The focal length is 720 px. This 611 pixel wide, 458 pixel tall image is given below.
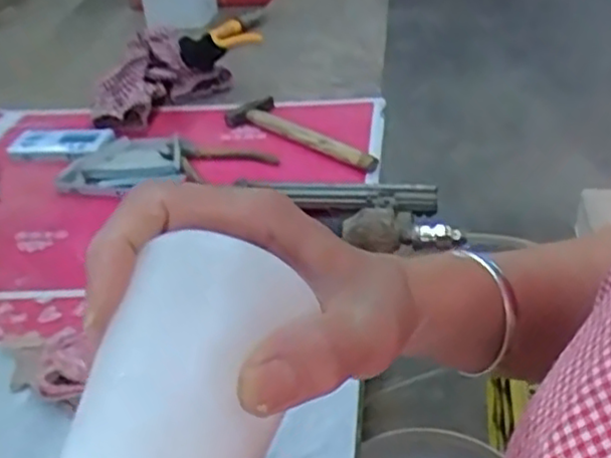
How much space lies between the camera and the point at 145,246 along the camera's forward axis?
0.230 metres

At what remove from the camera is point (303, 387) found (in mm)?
214

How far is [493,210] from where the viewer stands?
214.8 cm

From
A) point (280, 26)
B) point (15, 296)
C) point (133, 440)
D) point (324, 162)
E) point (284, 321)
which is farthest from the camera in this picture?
point (280, 26)

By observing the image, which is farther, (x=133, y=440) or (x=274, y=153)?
(x=274, y=153)

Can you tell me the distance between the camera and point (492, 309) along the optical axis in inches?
12.70

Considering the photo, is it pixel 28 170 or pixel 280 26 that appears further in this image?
pixel 280 26

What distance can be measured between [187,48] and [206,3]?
37.2 cm

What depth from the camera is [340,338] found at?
0.730ft

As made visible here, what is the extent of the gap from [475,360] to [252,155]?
0.587m

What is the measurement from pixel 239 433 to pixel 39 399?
391mm

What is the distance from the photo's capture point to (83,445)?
198 millimetres

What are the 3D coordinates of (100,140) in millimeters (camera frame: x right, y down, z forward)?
(-263, -115, 934)

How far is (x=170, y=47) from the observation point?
1.138 metres

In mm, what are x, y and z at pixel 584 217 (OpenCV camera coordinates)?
(352, -15, 891)

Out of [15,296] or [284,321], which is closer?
[284,321]

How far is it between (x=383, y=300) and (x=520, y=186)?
2.111m

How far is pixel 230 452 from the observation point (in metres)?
0.204

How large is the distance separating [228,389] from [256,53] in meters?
0.980

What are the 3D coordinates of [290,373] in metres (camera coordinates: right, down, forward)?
(-0.004, 0.042, 0.211)

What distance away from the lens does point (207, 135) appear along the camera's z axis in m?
0.933

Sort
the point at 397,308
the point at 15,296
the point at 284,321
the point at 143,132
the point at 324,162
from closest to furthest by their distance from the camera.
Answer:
the point at 284,321, the point at 397,308, the point at 15,296, the point at 324,162, the point at 143,132
